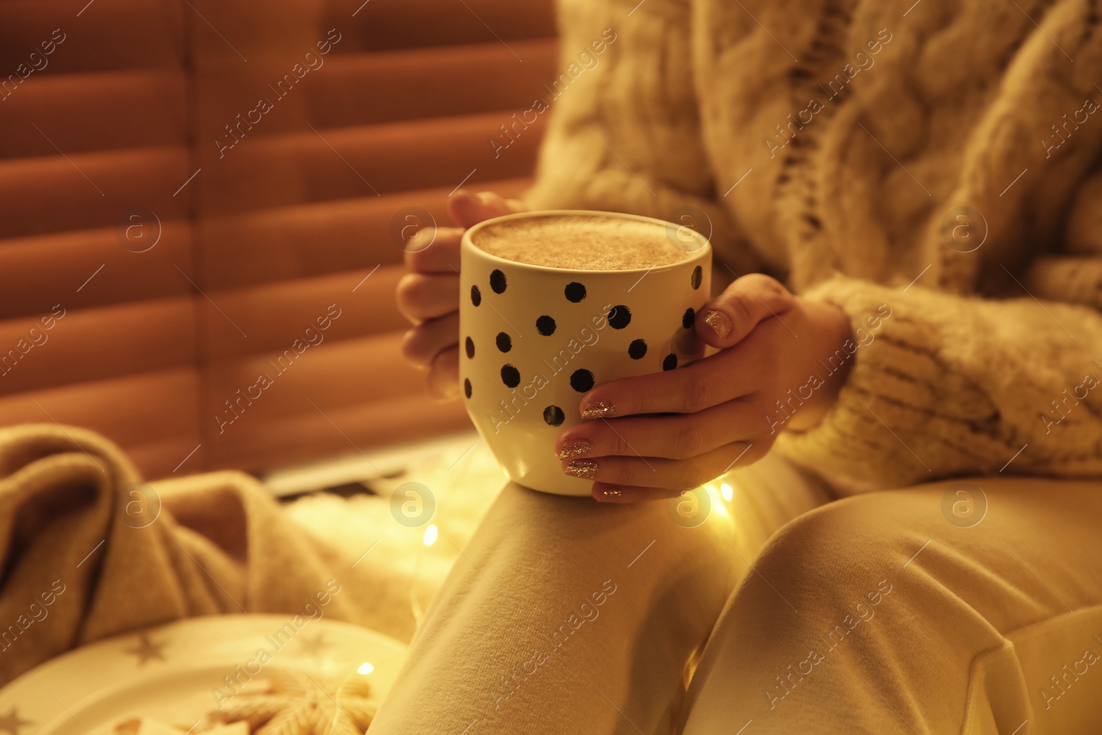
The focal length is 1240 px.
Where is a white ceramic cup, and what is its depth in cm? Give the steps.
Pixel: (567, 341)
Edges: (471, 413), (704, 237)
Size in the image = sqrt((704 - 471)^2 + (413 - 237)^2) = 292 px
Actual size: about 11.0 cm
Distance from the camera = focal length * actual size / size in the image = 1240 * 11.0 / 292 = 46.7 cm
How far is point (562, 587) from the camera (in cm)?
49.0
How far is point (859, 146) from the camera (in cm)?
66.4
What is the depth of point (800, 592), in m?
0.480
